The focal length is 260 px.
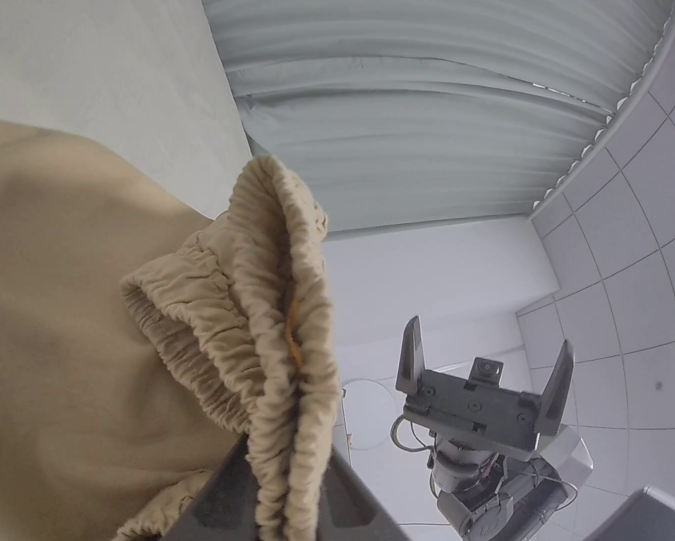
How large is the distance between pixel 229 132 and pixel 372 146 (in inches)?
34.67

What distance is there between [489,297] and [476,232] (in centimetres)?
59.3

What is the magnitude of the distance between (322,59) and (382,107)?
388 mm

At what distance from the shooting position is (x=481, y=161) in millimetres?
1647

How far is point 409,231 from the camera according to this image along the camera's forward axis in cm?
227.8

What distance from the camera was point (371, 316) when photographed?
6.957 feet

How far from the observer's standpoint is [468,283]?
220.8 centimetres

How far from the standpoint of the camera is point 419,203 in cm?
198.3

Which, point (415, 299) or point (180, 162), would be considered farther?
point (415, 299)

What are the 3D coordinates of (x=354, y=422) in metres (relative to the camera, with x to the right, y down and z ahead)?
(0.210, 1.430, 2.273)

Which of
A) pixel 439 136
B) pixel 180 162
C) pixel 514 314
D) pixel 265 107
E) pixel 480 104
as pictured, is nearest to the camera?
pixel 180 162

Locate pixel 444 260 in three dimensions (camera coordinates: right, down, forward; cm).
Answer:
(92.4, -9.7, 225.0)

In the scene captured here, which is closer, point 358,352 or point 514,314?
point 358,352

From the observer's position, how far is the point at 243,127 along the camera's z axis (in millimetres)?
1106

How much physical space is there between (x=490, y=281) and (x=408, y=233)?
2.791ft

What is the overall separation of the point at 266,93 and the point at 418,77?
68.2 centimetres

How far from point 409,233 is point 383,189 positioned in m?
0.64

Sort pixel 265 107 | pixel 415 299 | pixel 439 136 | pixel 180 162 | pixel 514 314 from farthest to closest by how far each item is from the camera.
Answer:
pixel 514 314 > pixel 415 299 > pixel 439 136 > pixel 265 107 > pixel 180 162

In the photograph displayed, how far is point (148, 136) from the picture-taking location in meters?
0.25

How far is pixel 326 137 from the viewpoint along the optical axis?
1302 millimetres

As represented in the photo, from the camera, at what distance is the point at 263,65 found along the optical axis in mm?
896

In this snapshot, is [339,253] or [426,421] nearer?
[426,421]

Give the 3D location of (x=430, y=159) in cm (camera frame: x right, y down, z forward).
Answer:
(59.2, -68.5, 157.9)
